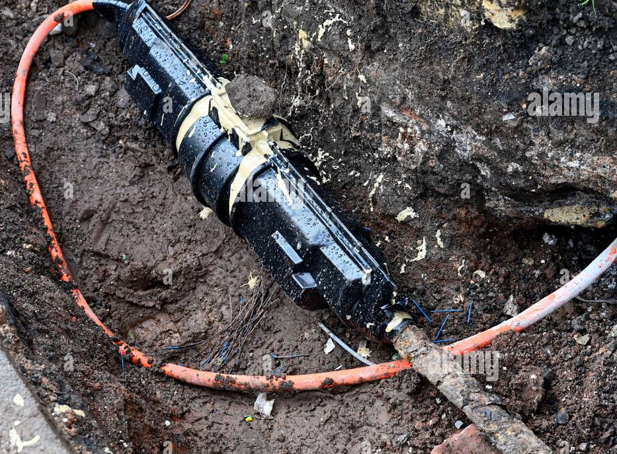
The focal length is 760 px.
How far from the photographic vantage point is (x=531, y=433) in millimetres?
2738

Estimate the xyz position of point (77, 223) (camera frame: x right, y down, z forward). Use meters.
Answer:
(-1.12, -0.02, 3.63)

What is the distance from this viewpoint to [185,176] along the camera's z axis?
3584 mm

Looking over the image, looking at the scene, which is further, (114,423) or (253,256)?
(253,256)

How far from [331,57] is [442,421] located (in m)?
1.57

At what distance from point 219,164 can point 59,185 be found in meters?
0.96

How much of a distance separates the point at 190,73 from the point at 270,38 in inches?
16.4

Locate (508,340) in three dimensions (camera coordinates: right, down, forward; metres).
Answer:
(0.79, 0.45, 3.03)

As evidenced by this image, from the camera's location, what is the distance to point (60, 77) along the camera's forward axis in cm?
383

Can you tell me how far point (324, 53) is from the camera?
10.8 feet

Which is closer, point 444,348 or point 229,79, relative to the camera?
point 444,348

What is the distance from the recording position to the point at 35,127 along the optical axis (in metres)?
3.77

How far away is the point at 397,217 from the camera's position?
3269 mm

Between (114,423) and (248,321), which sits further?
(248,321)

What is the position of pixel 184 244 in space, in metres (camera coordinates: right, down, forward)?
(-0.59, 0.08, 3.58)

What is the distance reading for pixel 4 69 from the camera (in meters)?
3.84

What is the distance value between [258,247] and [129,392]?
0.79 meters

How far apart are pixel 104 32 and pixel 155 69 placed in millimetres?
585

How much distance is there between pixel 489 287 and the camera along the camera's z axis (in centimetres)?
319

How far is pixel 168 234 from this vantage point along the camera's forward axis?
361cm

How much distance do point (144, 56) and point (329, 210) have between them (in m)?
1.23
